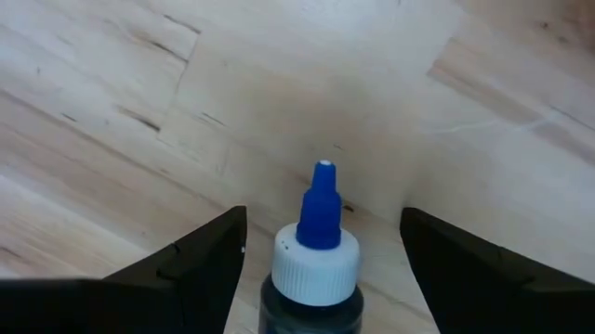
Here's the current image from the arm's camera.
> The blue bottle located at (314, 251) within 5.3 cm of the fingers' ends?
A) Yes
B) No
A
